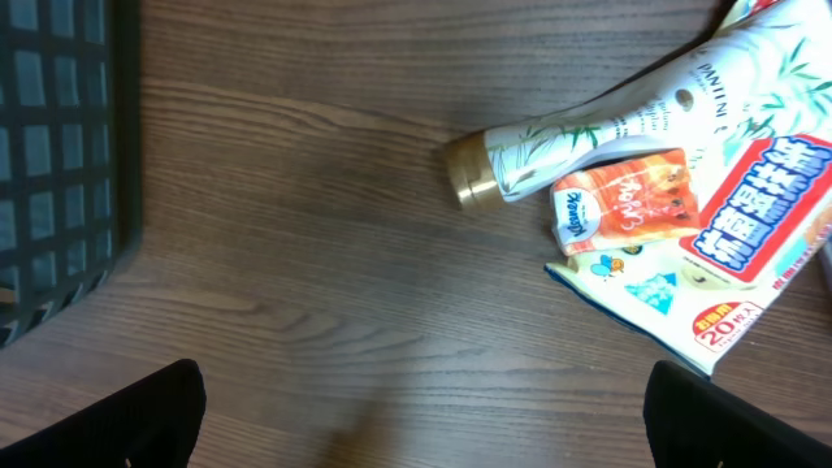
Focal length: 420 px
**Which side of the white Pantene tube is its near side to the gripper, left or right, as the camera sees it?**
left

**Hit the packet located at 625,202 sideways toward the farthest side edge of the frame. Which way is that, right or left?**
left

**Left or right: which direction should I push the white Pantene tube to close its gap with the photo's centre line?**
left

